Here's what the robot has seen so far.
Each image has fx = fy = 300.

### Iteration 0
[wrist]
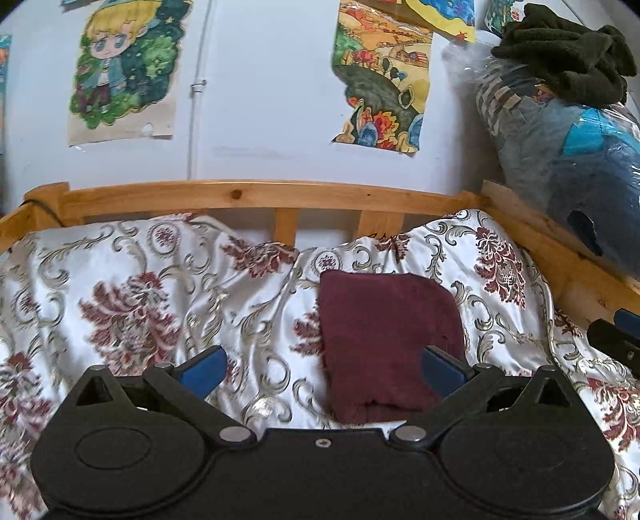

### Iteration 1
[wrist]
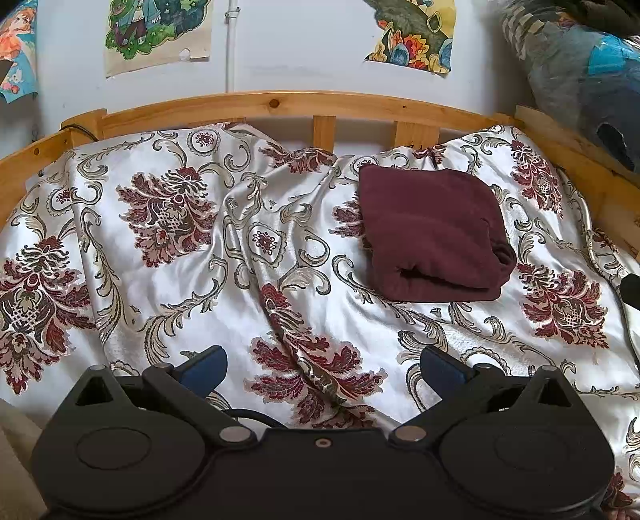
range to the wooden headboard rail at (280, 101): 529mm
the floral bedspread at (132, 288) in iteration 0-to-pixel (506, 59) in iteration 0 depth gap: 101mm
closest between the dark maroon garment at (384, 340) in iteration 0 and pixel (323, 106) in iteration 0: the dark maroon garment at (384, 340) in iteration 0
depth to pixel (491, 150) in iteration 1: 535mm
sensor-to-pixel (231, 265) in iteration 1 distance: 344mm
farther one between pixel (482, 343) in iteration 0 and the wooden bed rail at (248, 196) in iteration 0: the wooden bed rail at (248, 196) in iteration 0
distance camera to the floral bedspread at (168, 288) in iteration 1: 305mm
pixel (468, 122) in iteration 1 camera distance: 615mm
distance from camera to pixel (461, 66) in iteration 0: 605mm
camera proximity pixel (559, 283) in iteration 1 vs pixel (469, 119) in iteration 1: pixel (559, 283) in iteration 1
